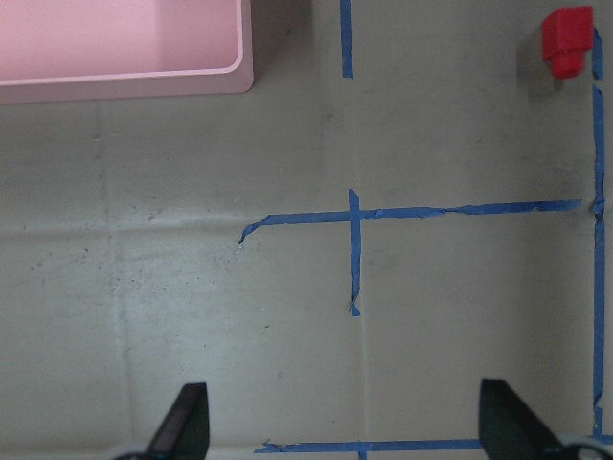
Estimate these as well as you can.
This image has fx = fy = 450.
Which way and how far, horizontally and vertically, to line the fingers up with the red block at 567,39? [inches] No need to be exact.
right: 9, up: 8
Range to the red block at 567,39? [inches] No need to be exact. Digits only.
16
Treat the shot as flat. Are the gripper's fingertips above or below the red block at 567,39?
below
